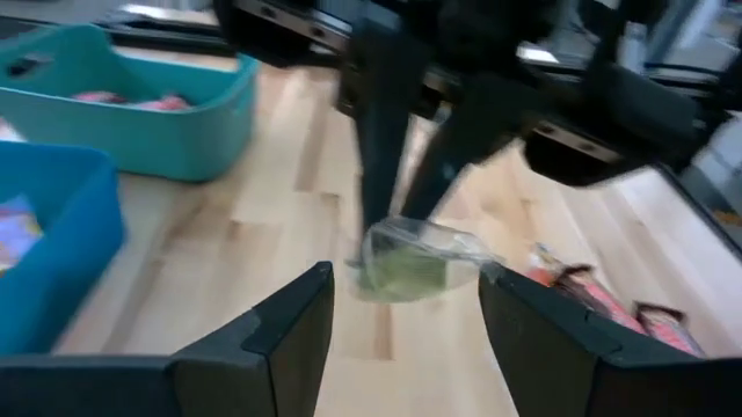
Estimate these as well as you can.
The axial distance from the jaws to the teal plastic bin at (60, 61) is 28.8 cm.
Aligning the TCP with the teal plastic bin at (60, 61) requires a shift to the left.
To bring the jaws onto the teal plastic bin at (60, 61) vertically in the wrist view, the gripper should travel 6.9 cm up.
